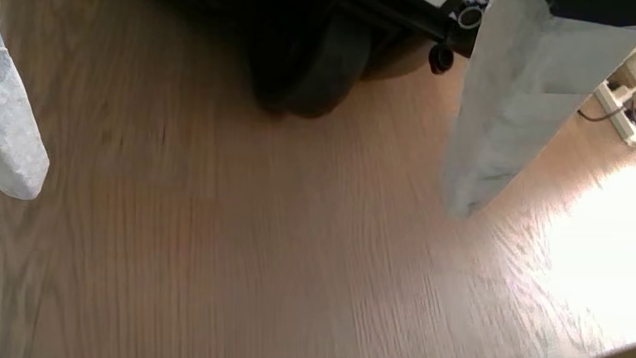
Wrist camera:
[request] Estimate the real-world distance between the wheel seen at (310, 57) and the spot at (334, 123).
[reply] Best guess: 4.3 inches.
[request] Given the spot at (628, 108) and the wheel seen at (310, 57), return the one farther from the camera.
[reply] The spot at (628, 108) is farther.
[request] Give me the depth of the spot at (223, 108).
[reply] It's 20.4 inches away.
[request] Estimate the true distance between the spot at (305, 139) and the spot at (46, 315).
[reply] My estimate is 12.5 inches.
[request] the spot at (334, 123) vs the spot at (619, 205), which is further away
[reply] Farther: the spot at (619, 205)
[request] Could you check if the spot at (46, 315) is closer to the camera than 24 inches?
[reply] yes
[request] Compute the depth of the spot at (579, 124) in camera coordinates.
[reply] 47.5 inches.
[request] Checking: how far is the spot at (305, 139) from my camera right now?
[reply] Estimated at 22.4 inches.
